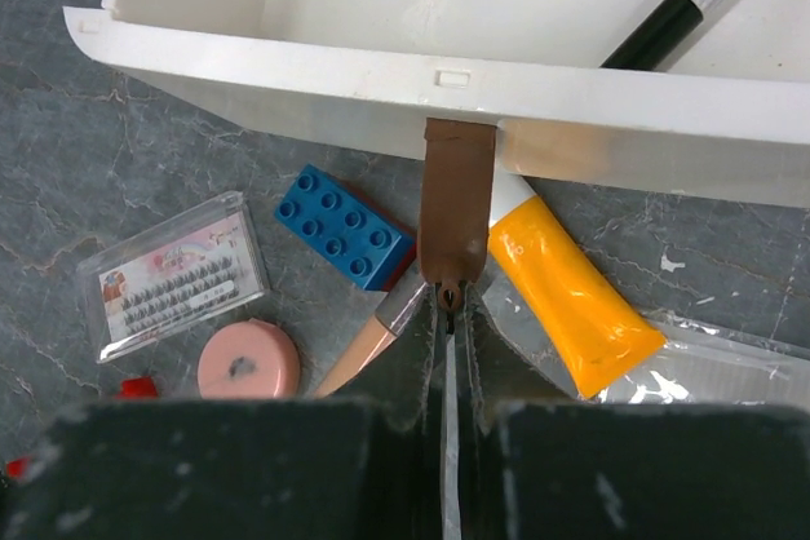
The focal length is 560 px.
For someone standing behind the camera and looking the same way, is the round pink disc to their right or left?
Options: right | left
left
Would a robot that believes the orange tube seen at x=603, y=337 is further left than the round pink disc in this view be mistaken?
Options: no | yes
yes
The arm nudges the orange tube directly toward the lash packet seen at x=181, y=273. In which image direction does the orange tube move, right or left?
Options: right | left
left
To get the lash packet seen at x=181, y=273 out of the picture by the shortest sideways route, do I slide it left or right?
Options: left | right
left
